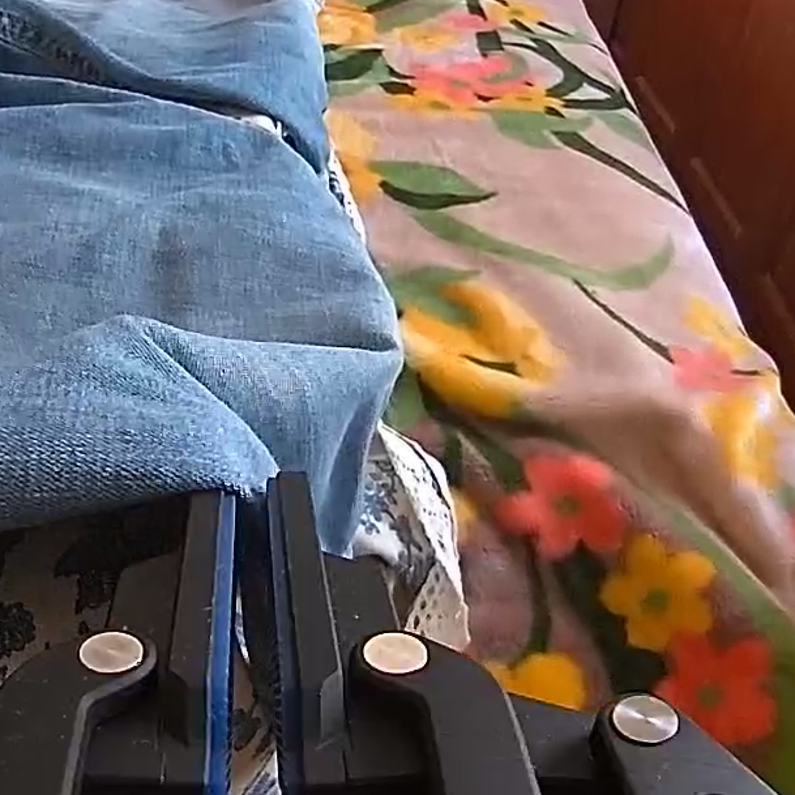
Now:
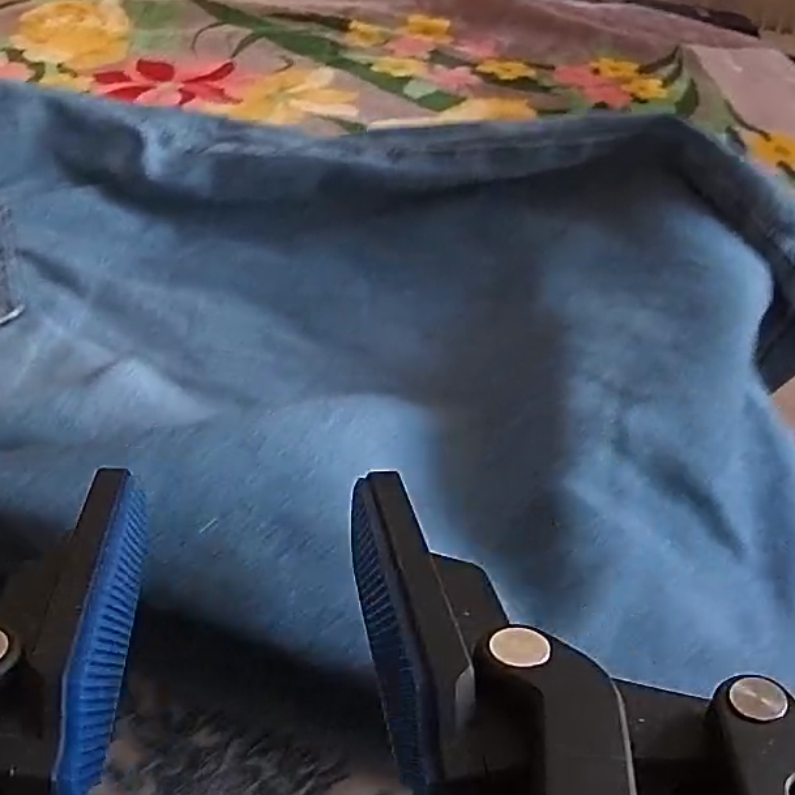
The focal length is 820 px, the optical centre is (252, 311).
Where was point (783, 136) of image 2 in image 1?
[521, 3]
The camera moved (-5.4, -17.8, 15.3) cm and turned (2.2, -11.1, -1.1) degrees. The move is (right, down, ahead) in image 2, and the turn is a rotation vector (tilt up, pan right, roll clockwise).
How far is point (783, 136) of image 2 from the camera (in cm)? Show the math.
Same point in image 1: (521, 3)
Lens distortion: too large to triangulate
Estimated depth ≈ 87.3 cm
